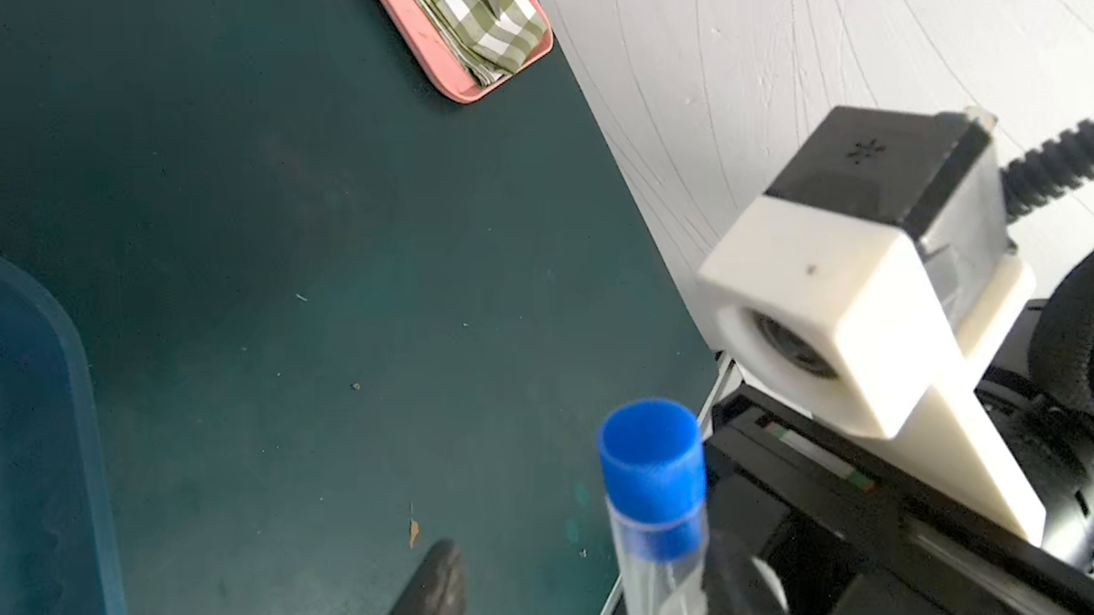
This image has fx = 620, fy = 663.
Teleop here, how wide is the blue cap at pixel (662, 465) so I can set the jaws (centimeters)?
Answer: Looks like 1.5 cm.
